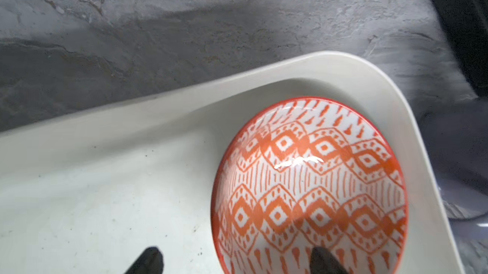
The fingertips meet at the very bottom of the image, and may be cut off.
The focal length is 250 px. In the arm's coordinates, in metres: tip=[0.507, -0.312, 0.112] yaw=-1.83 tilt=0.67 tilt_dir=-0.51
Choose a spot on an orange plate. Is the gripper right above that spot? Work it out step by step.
Orange plate: at (309, 185)
Going straight down, the gripper lands at: (221, 241)
Gap right in the picture ≈ 0.073 m
Gap up in the picture ≈ 0.022 m
Picture right, in the arm's axes = (cos(yaw), sin(yaw)) = (cos(-1.83), sin(-1.83)) = (-0.256, -0.967)
Picture up, in the arm's axes = (-sin(yaw), cos(yaw)) = (0.967, -0.256)
Move = gap right * picture right + gap up * picture up = 0.073 * (-0.256, -0.967) + 0.022 * (0.967, -0.256) = (0.003, -0.076) m
Target = tip + move = (0.507, -0.312) + (0.003, -0.076) = (0.510, -0.388) m
Length of the move = sqrt(0.003^2 + (-0.076)^2) = 0.076 m
Lined up (within 0.02 m)? 0.076 >= 0.02, so no
